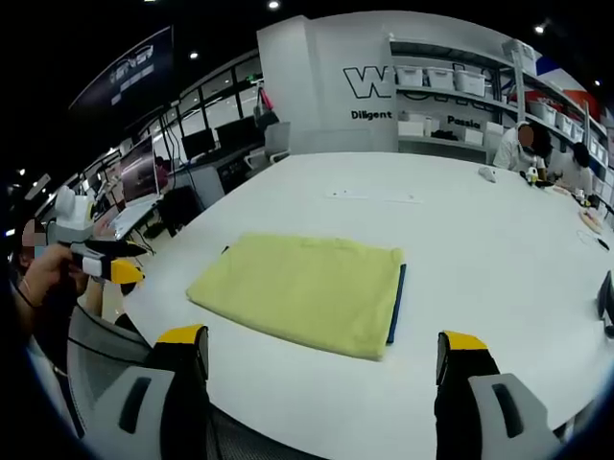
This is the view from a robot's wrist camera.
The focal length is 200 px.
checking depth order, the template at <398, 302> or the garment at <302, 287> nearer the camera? The template is closest.
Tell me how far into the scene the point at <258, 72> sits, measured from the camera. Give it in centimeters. Approximately 255.1 cm.
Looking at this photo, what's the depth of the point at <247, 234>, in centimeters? 48.4 cm or so.
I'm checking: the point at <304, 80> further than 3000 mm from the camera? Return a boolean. false
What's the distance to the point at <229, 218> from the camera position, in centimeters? About 58.3 cm from the camera.
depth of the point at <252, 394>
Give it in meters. The depth is 0.185 m.
